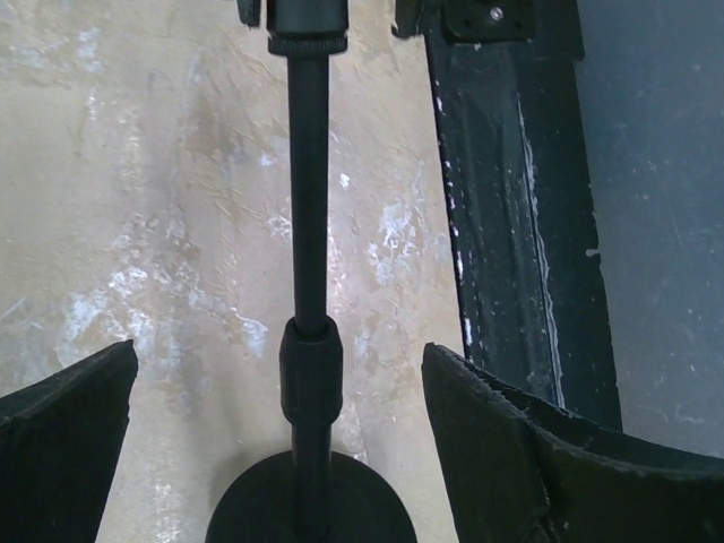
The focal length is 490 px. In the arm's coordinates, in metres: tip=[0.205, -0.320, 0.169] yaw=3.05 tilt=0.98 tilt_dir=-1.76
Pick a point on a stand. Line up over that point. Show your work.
Stand: at (309, 497)
Where the gripper would land: (250, 346)
Gap right in the picture ≈ 0.022 m
Gap up in the picture ≈ -0.062 m
Picture right, in the arm's axes = (cos(yaw), sin(yaw)) = (cos(3.05), sin(3.05)) = (-0.996, 0.091)
Picture up, in the arm's axes = (-sin(yaw), cos(yaw)) = (-0.091, -0.996)
Move = gap right · picture right + gap up · picture up = 0.022 · (-0.996, 0.091) + (-0.062) · (-0.091, -0.996) = (-0.016, 0.064) m
New position = tip + move = (0.205, -0.320) + (-0.016, 0.064) = (0.189, -0.256) m
Distance to move = √((-0.016)² + 0.064²) = 0.066 m
Lined up before moving (within 0.02 m)? 0.066 ≥ 0.02, so no
